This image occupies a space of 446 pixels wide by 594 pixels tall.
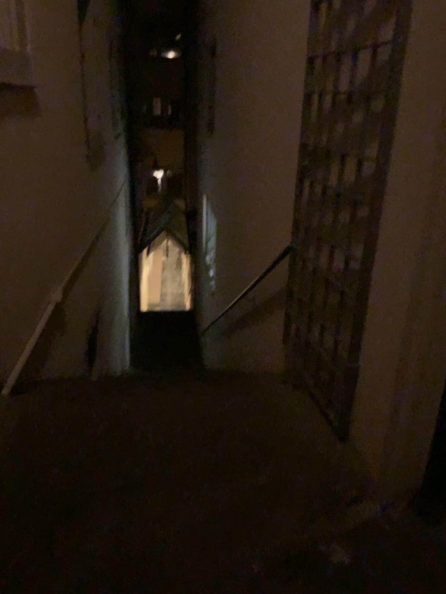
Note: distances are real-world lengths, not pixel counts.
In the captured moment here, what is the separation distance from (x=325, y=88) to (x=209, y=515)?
5.99ft

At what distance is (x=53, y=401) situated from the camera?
2.35m

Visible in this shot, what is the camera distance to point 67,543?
1.62 metres

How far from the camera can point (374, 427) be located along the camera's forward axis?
5.89 feet

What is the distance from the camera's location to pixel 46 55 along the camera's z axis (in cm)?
359

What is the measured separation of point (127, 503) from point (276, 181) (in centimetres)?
268

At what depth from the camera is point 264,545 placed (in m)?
1.63

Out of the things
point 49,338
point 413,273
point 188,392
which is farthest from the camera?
point 49,338

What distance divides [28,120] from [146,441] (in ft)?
7.25

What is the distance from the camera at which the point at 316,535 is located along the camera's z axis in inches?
65.5

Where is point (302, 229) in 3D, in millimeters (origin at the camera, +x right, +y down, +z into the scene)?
(407, -310, 2516)

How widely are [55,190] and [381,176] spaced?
2.99 m

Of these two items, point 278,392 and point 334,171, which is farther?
point 278,392

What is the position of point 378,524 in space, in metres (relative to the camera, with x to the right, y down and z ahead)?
(0.54, 0.81, 1.71)

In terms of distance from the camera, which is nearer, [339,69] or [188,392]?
[339,69]

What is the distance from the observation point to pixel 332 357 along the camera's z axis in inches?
86.6

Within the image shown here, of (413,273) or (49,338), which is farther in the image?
(49,338)

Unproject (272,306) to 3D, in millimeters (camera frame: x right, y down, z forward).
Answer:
(397, 126, 3943)

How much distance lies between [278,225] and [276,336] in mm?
893

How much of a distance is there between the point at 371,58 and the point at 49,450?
6.41 feet

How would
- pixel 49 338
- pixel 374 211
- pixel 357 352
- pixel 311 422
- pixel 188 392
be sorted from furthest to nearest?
pixel 49 338 → pixel 188 392 → pixel 311 422 → pixel 357 352 → pixel 374 211

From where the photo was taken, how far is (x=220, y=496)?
1.82 m

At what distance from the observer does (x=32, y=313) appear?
10.9ft
